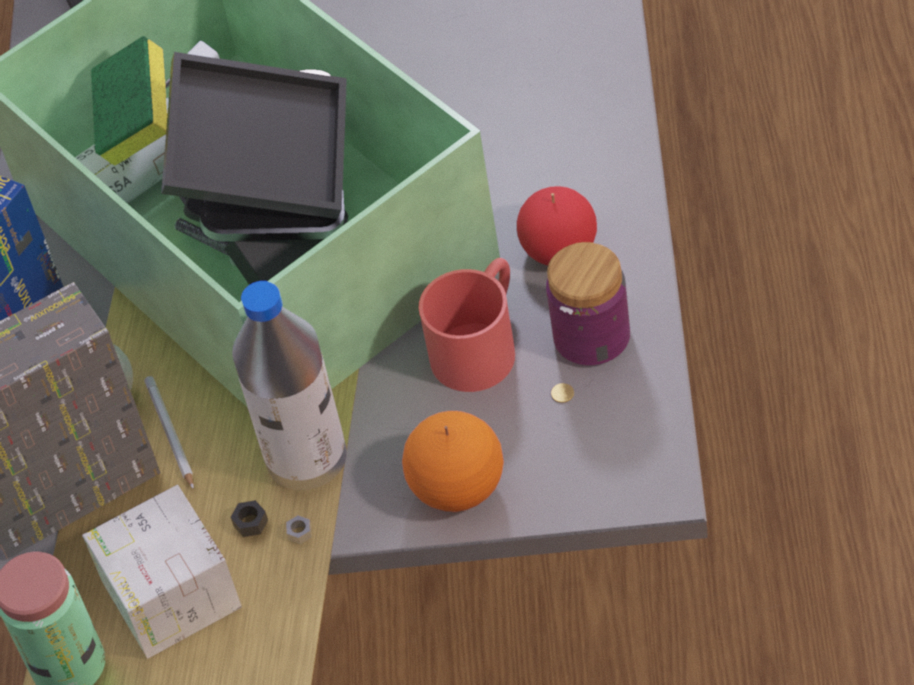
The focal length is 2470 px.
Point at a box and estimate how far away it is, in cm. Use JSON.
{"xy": [162, 571], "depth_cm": 194.3}
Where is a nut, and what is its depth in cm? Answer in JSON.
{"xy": [298, 524], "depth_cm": 203.9}
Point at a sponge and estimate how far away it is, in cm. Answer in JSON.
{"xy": [129, 100], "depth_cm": 217.4}
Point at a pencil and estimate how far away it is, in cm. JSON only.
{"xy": [169, 429], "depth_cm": 210.9}
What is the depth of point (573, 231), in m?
2.13
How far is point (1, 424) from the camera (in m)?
1.94
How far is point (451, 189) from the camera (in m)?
2.08
